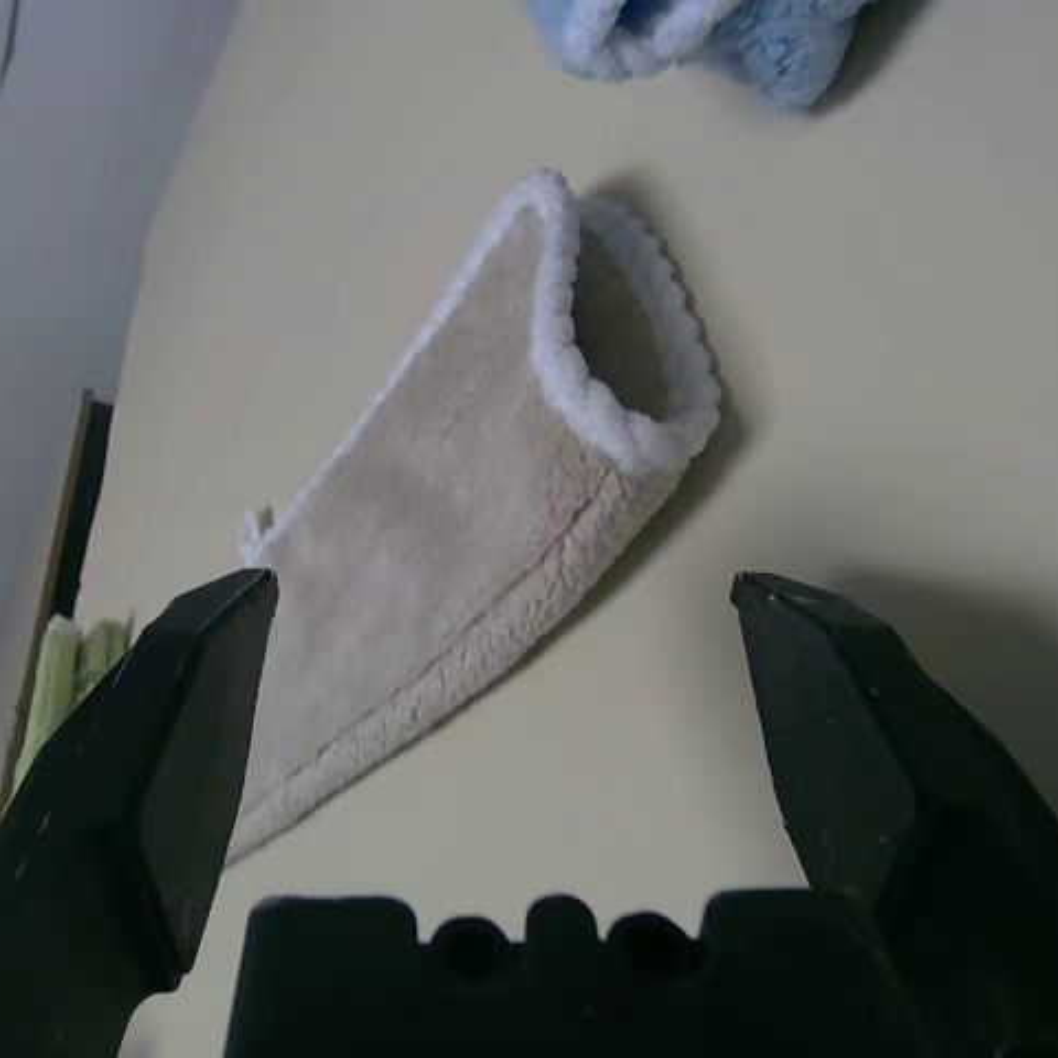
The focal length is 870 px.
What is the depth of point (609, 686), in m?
0.175
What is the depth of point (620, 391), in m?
0.191
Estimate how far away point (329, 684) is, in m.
0.272
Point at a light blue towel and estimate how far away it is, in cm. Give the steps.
Location: (785, 45)
Edges: (556, 55), (843, 55)
Size in the image = 843 - 556 = 287 px
True size: about 5.1 cm
Distance from the camera = focal length * true size / size in the image = 870 * 5.1 / 287 = 15.5 cm
